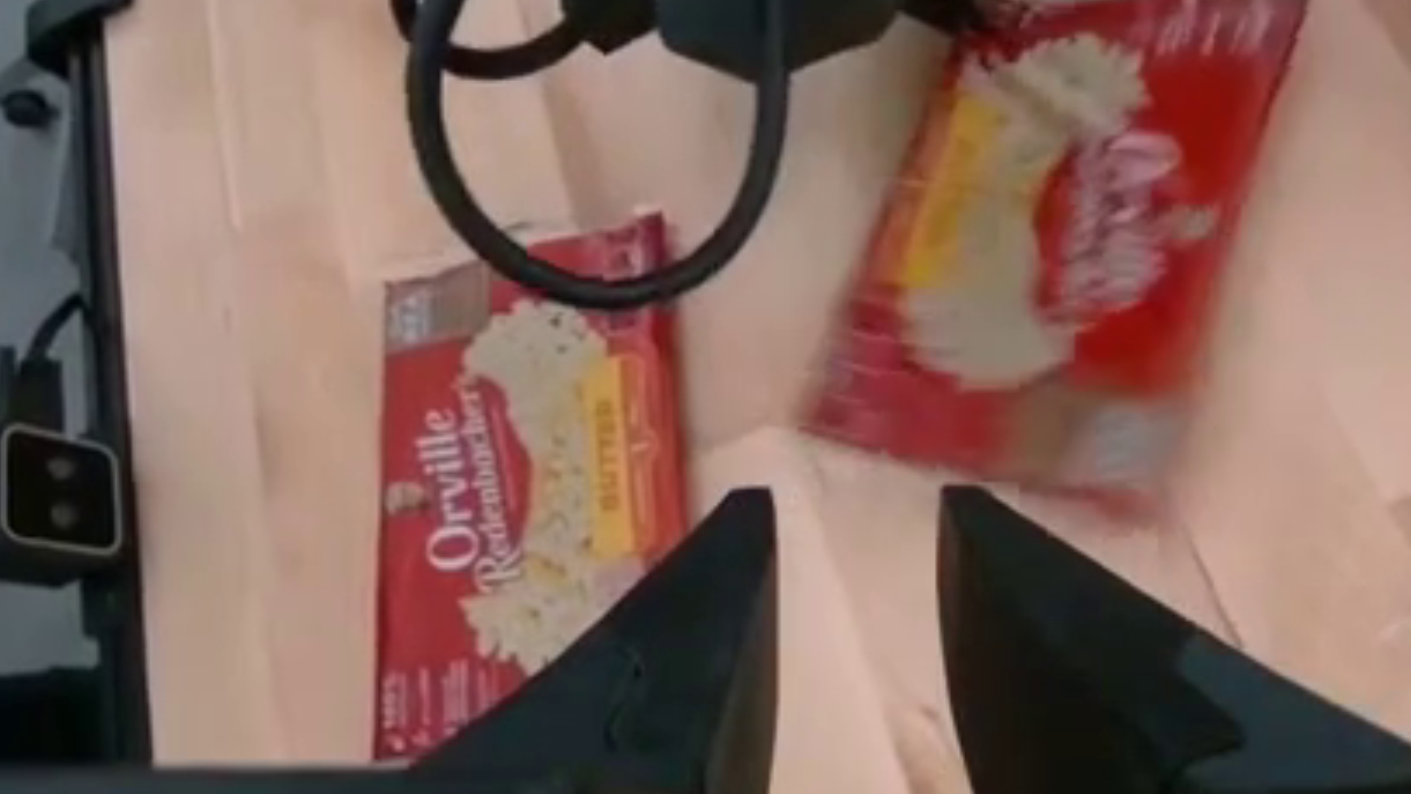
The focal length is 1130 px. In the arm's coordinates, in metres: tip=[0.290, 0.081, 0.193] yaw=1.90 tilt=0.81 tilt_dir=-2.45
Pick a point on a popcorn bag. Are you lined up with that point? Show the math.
Popcorn bag: at (1014, 362)
Where the gripper would land if lowered straight down: (1079, 691)
Error right in the picture ≈ -0.008 m
Error up in the picture ≈ 0.086 m
Picture right, in the arm's axes = (cos(yaw), sin(yaw)) = (cos(1.90), sin(1.90)) = (-0.323, 0.946)
Picture up, in the arm's axes = (-sin(yaw), cos(yaw)) = (-0.946, -0.323)
Move = error right × picture right + error up × picture up = -0.008 × (-0.323, 0.946) + 0.086 × (-0.946, -0.323) = (-0.079, -0.035) m
New position = tip + move = (0.290, 0.081) + (-0.079, -0.035) = (0.211, 0.046) m
Distance to move = √((-0.079)² + (-0.035)²) = 0.086 m
Lined up (within 0.02 m)? 0.086 ≥ 0.02, so no
